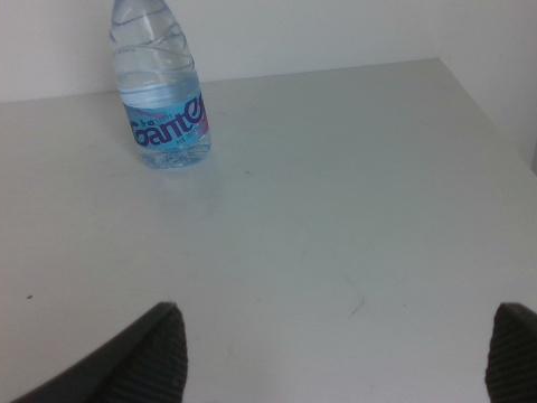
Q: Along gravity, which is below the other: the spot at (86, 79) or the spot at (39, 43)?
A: spot at (86, 79)
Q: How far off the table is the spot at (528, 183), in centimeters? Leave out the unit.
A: 0.0
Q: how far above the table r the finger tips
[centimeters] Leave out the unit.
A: 13.3
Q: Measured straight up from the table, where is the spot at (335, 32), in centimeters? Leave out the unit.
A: 4.9
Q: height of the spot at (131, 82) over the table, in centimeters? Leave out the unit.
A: 8.5
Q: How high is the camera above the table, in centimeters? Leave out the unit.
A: 22.7
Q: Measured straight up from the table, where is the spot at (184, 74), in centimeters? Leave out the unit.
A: 8.3
